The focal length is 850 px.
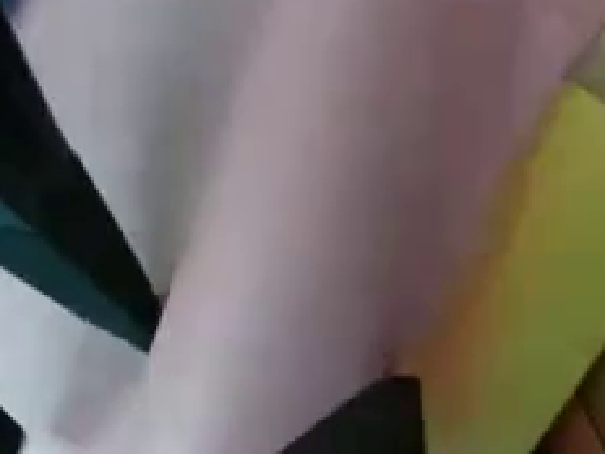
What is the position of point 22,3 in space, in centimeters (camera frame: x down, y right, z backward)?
(-5.5, -6.8, -22.8)

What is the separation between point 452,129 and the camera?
12.5 cm

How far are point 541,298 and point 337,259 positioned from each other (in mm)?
37

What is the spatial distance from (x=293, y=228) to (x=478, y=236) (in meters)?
0.036

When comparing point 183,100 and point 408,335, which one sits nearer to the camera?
point 408,335

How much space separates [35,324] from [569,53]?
5.54 inches

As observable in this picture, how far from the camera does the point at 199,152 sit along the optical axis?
0.550 feet

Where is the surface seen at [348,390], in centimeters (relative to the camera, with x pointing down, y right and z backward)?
(2.6, 0.8, -13.3)

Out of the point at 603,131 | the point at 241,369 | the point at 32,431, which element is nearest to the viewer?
the point at 603,131

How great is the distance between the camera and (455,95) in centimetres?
12.5

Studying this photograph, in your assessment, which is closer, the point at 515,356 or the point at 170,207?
the point at 515,356

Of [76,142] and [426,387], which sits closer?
[426,387]

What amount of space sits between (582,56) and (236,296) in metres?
0.072

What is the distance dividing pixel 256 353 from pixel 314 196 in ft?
0.094

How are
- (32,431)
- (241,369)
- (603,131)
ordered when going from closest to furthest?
1. (603,131)
2. (241,369)
3. (32,431)

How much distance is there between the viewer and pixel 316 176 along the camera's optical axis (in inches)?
5.55

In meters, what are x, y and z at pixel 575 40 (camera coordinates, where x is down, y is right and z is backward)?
(-0.026, 0.038, -0.114)

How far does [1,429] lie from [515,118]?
13.5cm

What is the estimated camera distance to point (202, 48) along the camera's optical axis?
17.2 cm

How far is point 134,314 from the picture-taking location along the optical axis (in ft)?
0.545

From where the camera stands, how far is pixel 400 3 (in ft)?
0.438

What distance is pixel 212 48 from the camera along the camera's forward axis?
0.169 meters

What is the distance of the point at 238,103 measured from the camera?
0.525 ft
